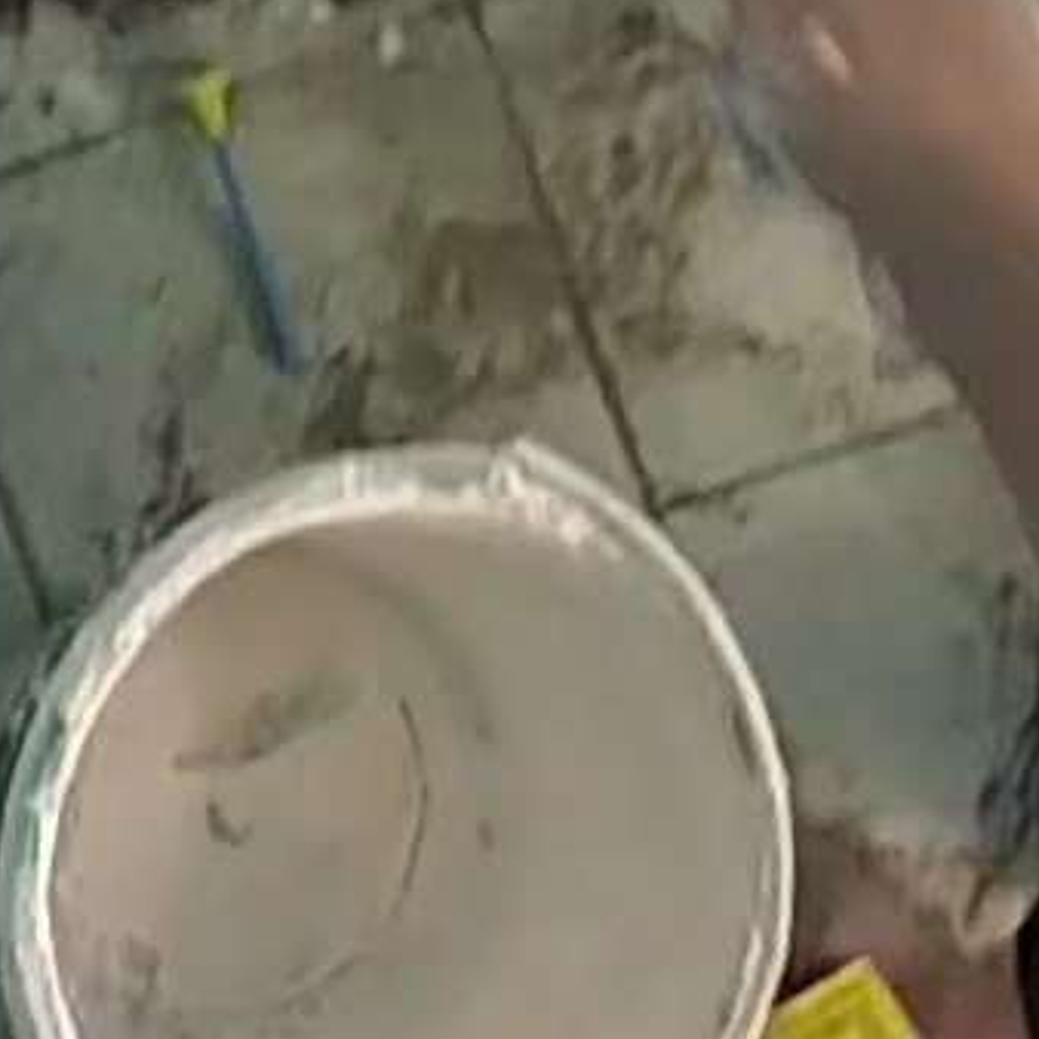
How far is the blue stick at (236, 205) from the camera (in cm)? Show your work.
Edges: (200, 65), (279, 375)
Real size ≈ 16.0 cm
Size in the image = √((279 - 200)² + (375 - 65)²) = 320 px
Focal length ≈ 2330 px
Distance = focal length × real size / size in the image = 2330 × 16.0 / 320 = 116.5 cm
